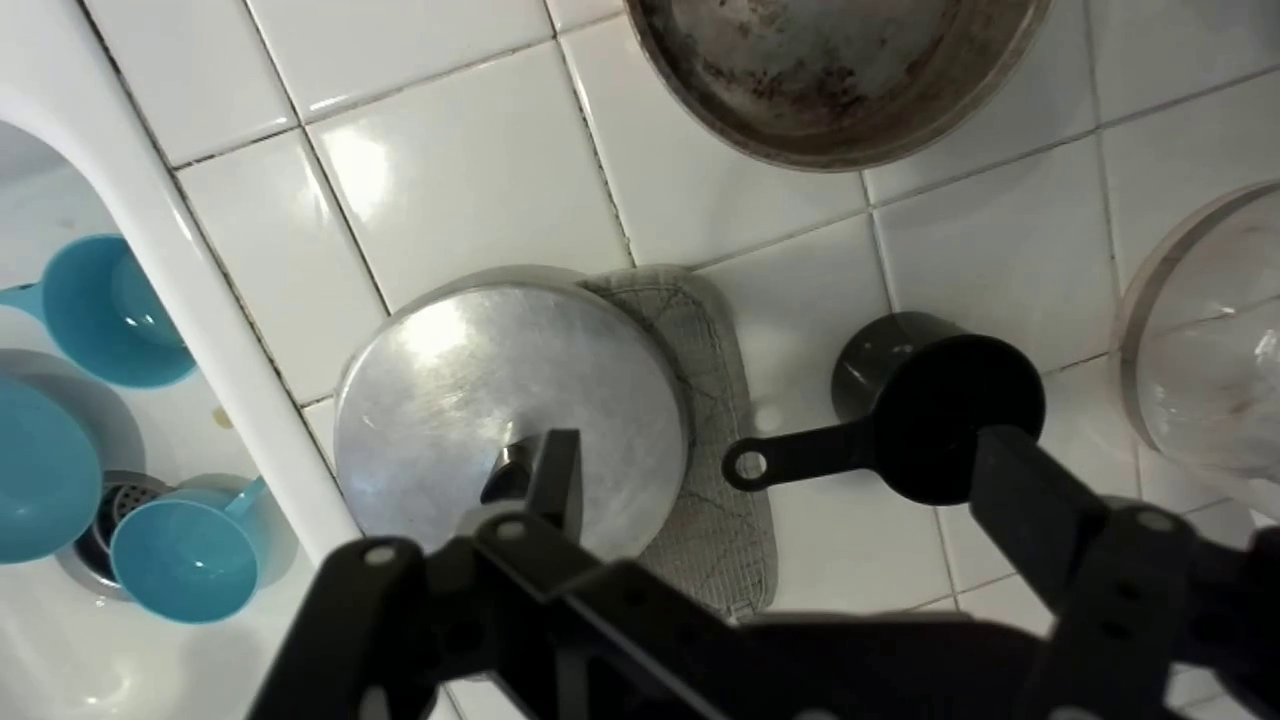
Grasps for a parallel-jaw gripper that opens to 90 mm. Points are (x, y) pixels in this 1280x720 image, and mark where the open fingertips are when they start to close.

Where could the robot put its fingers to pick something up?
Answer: [[834, 338], [892, 500]]

